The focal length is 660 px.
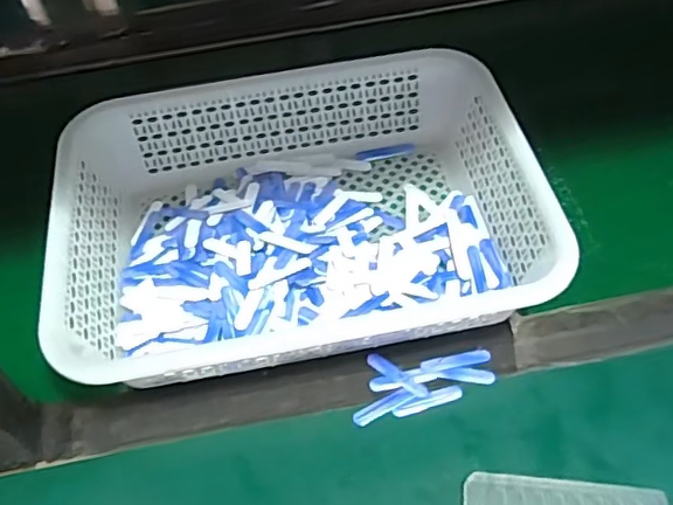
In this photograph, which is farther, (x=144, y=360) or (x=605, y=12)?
(x=605, y=12)

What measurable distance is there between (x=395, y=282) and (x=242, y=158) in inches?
7.82

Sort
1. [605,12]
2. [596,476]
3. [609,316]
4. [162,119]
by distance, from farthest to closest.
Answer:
1. [605,12]
2. [162,119]
3. [609,316]
4. [596,476]

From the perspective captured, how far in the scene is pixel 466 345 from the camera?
19.33 inches

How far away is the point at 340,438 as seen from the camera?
0.452 meters

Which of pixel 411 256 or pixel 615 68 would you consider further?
pixel 615 68

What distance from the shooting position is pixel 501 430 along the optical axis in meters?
0.452

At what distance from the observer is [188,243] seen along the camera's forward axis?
55.2 centimetres

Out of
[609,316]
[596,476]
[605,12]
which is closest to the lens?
[596,476]

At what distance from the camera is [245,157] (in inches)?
24.01

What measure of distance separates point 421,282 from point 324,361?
0.097 m

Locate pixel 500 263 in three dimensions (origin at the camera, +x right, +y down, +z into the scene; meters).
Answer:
(0.130, 0.009, 0.522)

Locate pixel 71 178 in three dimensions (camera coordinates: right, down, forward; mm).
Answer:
(-208, -58, 520)

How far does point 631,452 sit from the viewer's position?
44.1 centimetres

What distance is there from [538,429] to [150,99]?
0.406 m

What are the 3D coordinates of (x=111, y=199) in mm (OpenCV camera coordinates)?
(-195, -46, 572)

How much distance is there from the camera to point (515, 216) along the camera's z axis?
50.9cm

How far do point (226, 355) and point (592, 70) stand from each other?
908 mm

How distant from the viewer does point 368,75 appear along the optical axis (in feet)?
1.936

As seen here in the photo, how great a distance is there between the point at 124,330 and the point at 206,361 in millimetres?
81

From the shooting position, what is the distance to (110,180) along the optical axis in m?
0.572

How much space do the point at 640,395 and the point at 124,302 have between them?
39.0 cm
